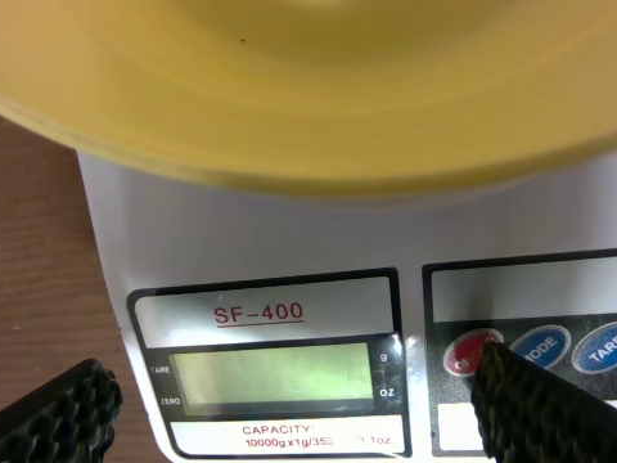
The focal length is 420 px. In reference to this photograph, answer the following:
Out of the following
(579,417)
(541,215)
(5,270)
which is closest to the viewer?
(579,417)

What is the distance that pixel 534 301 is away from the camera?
9.6 centimetres

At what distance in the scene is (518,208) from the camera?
3.56 inches

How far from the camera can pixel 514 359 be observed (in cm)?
8.7

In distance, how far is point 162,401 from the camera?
0.115m

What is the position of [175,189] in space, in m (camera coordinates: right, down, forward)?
(-0.031, -0.010, 0.097)

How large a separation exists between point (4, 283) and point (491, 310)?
0.148m

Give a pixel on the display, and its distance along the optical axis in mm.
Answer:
(269, 377), 109 mm

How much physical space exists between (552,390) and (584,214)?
0.126 feet

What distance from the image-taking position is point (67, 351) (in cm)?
13.6

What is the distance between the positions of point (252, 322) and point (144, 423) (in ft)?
0.224

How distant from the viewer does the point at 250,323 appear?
0.341 ft

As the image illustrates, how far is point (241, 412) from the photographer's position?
0.371 ft

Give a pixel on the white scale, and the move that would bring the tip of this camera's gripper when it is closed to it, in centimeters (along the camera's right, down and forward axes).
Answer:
(262,232), offset (-0.6, -3.4, 0.2)

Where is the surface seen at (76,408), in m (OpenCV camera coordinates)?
(-0.046, 0.035, 0.080)

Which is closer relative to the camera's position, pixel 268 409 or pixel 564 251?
pixel 564 251

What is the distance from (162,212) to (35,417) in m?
0.049

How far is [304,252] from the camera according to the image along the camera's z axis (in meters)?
0.097

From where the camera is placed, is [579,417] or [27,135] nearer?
[579,417]
